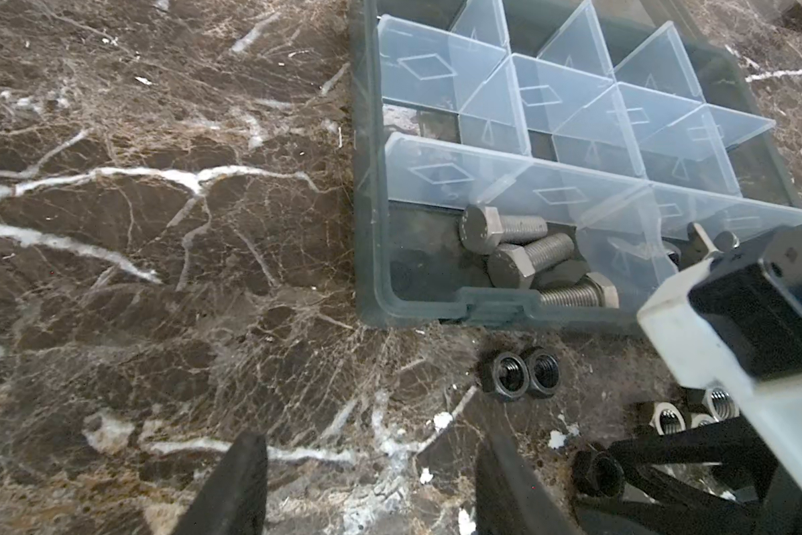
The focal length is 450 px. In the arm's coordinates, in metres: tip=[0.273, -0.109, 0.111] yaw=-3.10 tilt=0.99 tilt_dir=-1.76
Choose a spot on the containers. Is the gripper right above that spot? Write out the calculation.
Containers: pixel (591, 135)
Spot straight below the gripper: (280, 461)
Gap right in the image ≈ 0.168 m
Gap up in the image ≈ 0.162 m
Image right, in the arm's axes = (cos(yaw), sin(yaw)) = (cos(-3.10), sin(-3.10)) = (-0.999, -0.042)
Image up, in the arm's axes = (-sin(yaw), cos(yaw)) = (0.042, -0.999)
Move = gap right × image right + gap up × image up = 0.168 × (-0.999, -0.042) + 0.162 × (0.042, -0.999) = (-0.161, -0.169) m
Target = tip + move = (0.273, -0.109) + (-0.161, -0.169) = (0.112, -0.278) m
Length of the move = √((-0.161)² + (-0.169)²) = 0.233 m
Lined up (within 0.02 m)? 0.233 ≥ 0.02, so no
